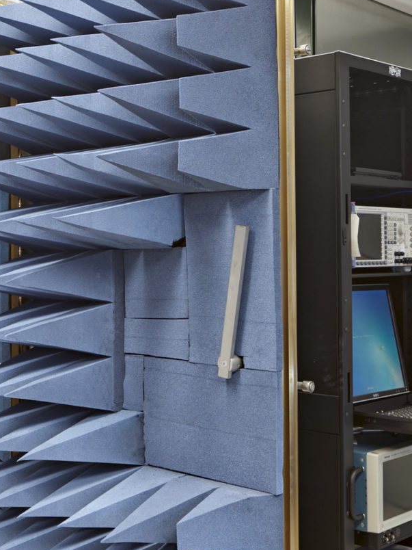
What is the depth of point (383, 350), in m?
2.721
